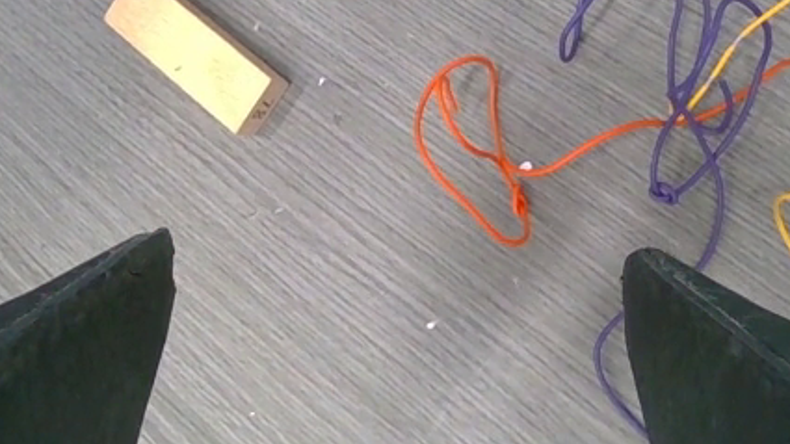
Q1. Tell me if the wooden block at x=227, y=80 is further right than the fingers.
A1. No

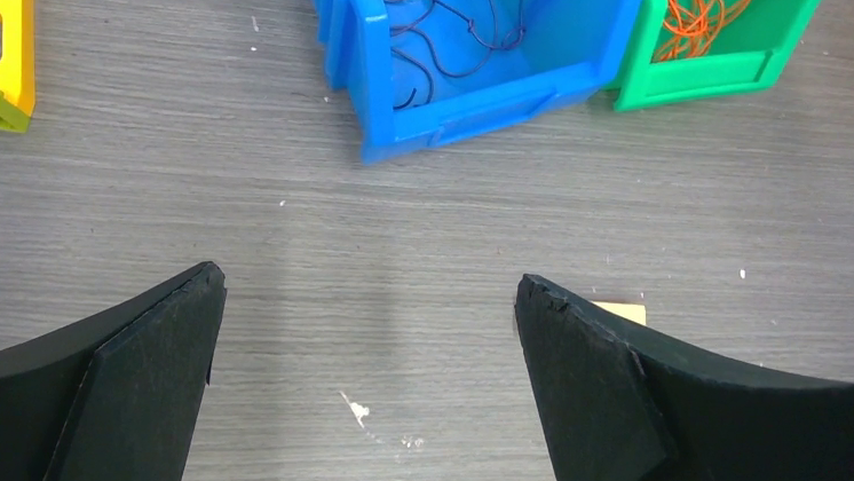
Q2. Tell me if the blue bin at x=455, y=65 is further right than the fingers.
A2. Yes

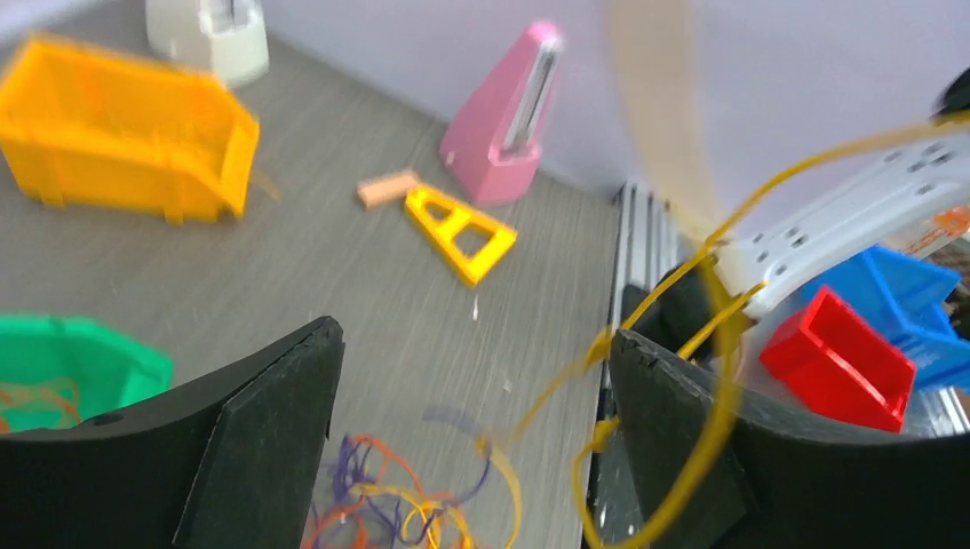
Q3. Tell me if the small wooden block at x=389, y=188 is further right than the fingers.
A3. No

